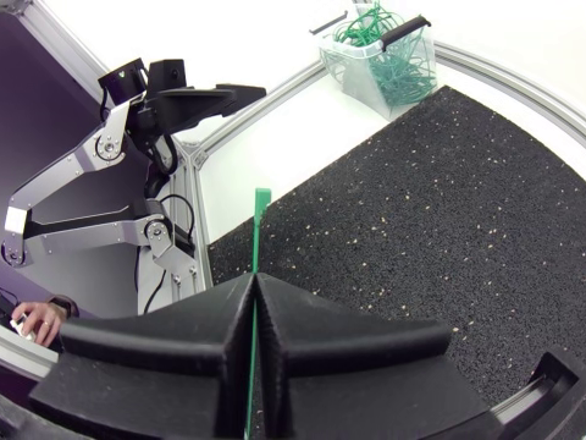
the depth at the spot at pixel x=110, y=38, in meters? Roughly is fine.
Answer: Relative to the camera, the spot at pixel x=110, y=38 sits at a depth of 0.47 m.
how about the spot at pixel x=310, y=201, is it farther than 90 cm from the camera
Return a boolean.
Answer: false
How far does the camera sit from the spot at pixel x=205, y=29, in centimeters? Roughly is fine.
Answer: Along the camera's viewing axis, the spot at pixel x=205, y=29 is 56 cm out.
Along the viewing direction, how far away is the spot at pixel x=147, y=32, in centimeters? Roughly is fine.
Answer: Measured from the camera, the spot at pixel x=147, y=32 is 51 cm away.
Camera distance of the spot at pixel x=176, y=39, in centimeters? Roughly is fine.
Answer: From the lens, the spot at pixel x=176, y=39 is about 55 cm away.
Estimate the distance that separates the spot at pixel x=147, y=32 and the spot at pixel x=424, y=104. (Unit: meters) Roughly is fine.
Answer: The spot at pixel x=424, y=104 lies at a distance from the spot at pixel x=147, y=32 of about 0.67 m.
